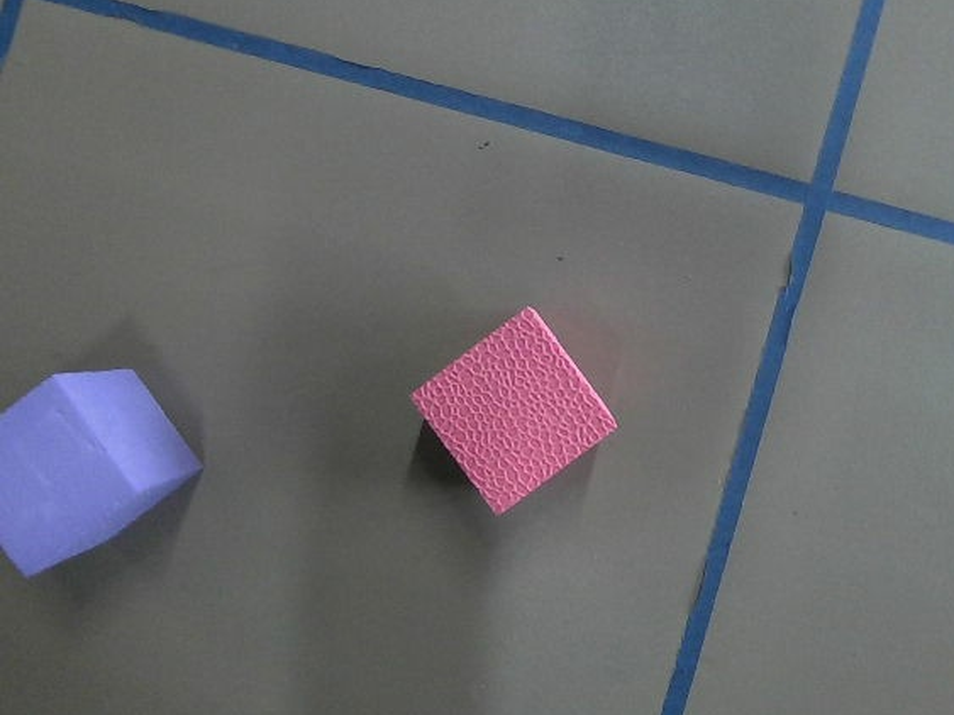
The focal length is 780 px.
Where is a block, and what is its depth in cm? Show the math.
Position in the image: (92, 453)
Endpoints: (24, 398), (120, 531)
Span in the image = √((120 − 24)² + (531 − 398)²) = 164 px
True span ≈ 6.9 cm
Distance = focal length × true span / span in the image = 780 × 6.9 / 164 = 32.8 cm
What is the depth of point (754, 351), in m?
0.367
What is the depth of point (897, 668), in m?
0.366
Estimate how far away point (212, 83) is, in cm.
37.5
